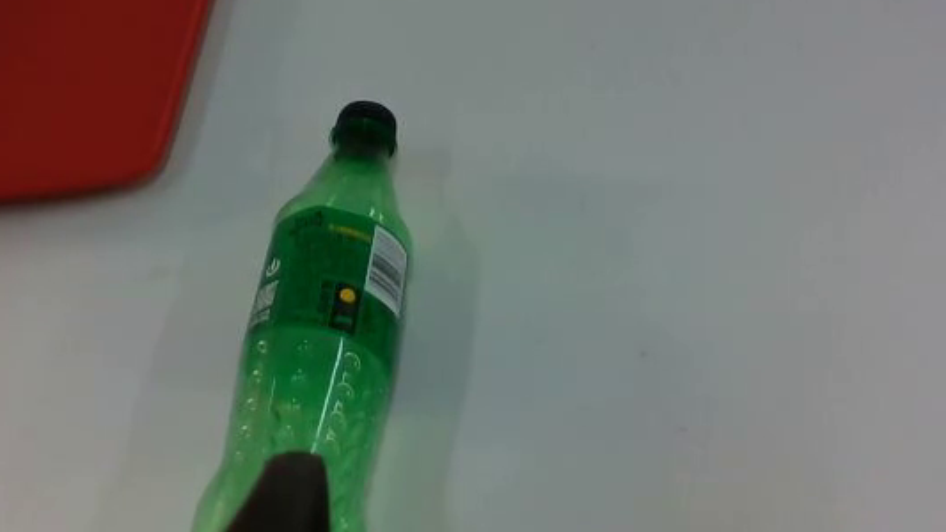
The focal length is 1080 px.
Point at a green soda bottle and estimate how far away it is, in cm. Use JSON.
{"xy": [320, 341], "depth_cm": 40.1}
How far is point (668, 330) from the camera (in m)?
0.466
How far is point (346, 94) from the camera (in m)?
0.575
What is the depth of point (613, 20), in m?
0.601
